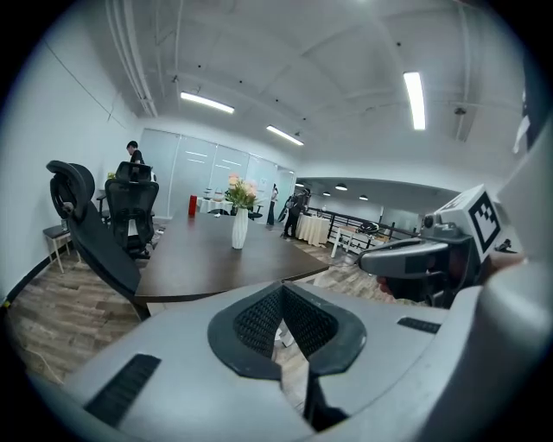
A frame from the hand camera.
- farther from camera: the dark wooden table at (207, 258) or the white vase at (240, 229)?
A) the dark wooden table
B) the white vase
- B
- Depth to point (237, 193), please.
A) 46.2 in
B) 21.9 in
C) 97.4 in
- B
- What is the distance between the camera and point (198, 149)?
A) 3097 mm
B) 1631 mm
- A
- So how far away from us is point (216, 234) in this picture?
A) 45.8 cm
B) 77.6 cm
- B
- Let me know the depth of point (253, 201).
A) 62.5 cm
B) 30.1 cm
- A
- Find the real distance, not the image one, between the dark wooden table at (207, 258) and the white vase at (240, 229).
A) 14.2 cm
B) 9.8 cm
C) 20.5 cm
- C
